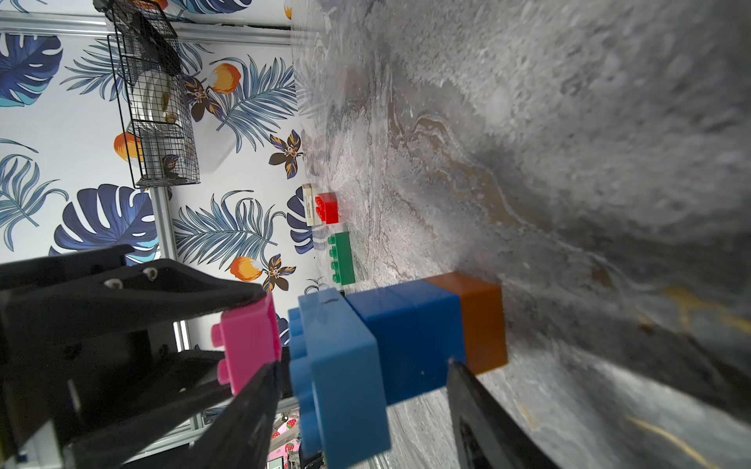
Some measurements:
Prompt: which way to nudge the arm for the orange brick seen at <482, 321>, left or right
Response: right

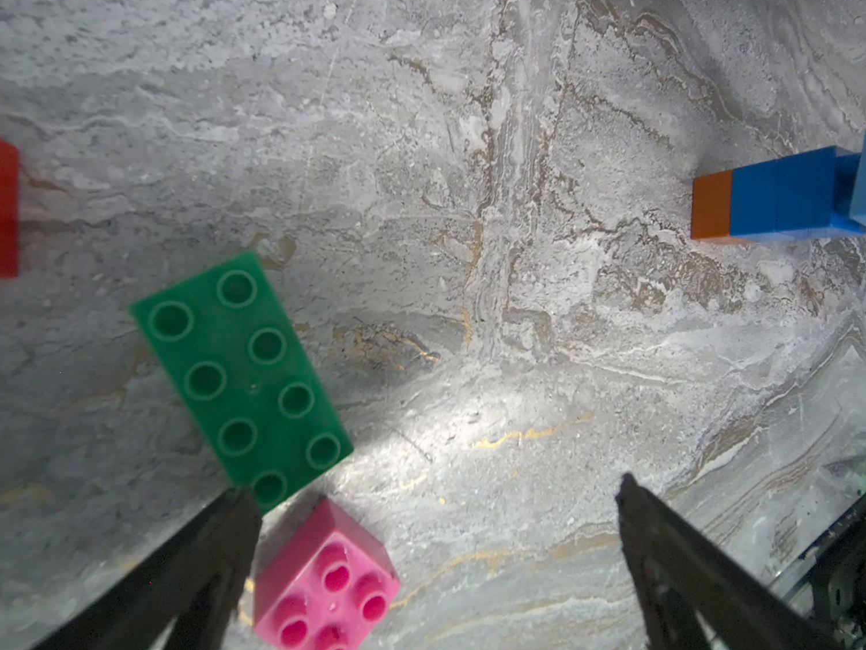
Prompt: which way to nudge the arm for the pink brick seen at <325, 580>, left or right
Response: left

